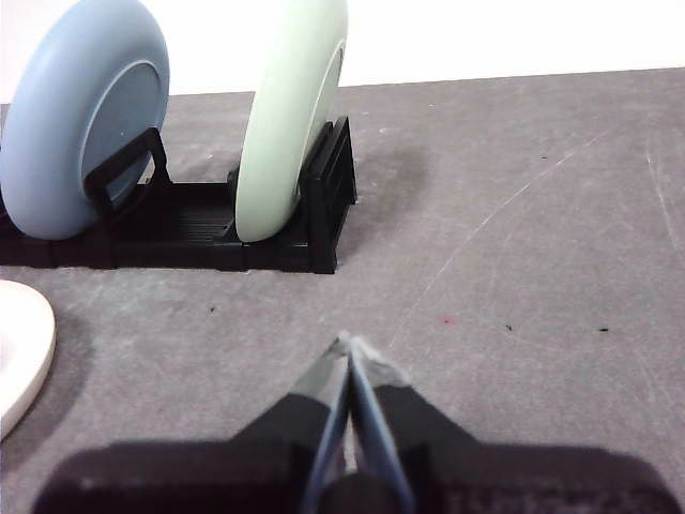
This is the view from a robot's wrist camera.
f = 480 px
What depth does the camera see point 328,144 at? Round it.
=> 36 centimetres
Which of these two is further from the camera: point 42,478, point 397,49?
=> point 397,49
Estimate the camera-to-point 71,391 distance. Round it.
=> 29 centimetres
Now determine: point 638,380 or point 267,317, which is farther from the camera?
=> point 267,317
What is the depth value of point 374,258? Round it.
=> 37 centimetres
